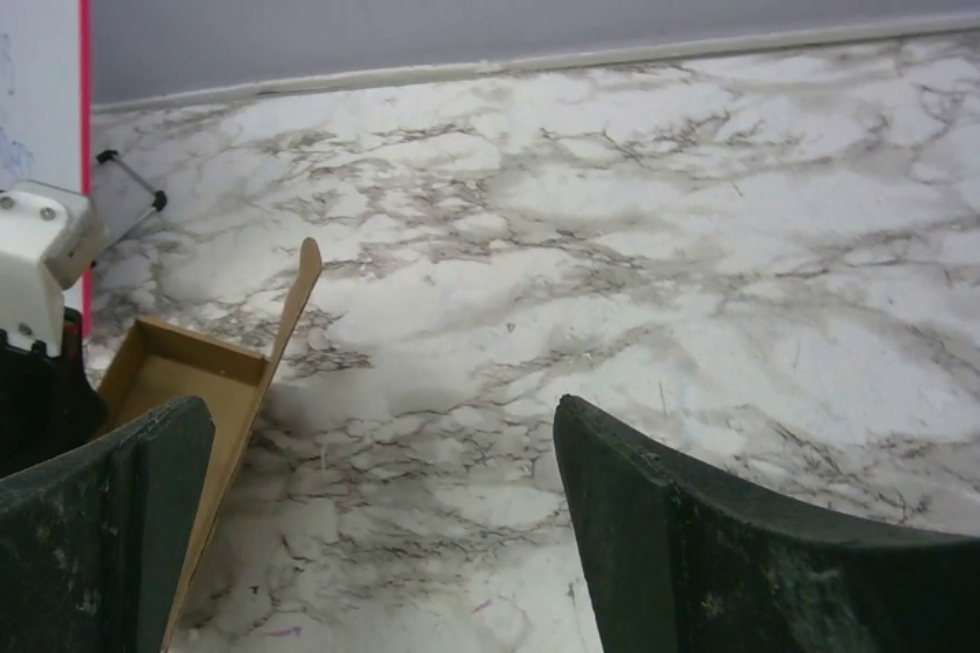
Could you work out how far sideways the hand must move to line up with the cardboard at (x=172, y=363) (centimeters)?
left 16.0 cm
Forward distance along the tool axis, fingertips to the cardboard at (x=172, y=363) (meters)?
0.180 m
